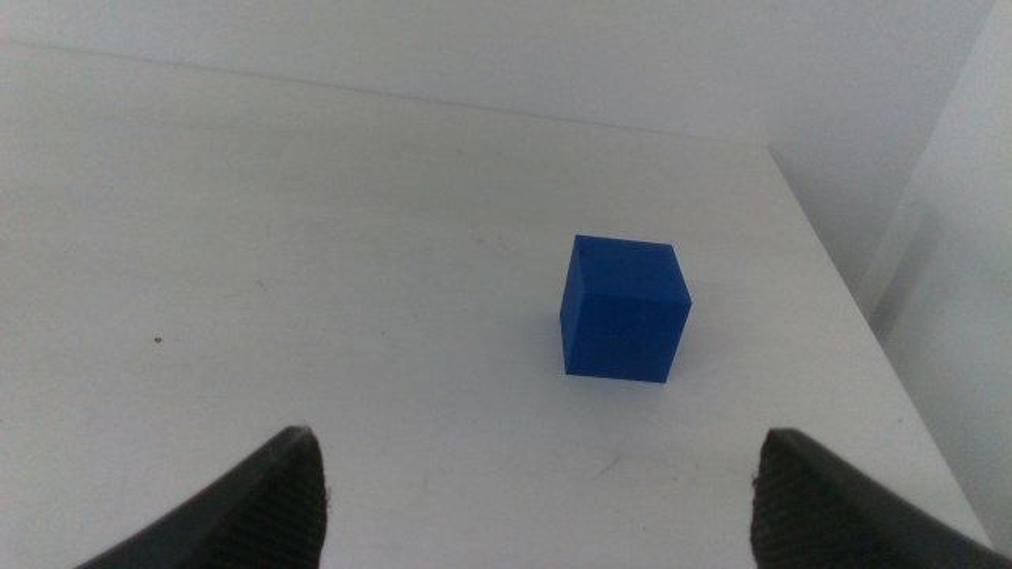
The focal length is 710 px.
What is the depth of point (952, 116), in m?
0.596
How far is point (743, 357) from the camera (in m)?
0.390
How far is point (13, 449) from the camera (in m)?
0.281
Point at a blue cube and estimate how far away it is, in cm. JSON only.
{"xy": [625, 307], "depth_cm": 33.1}
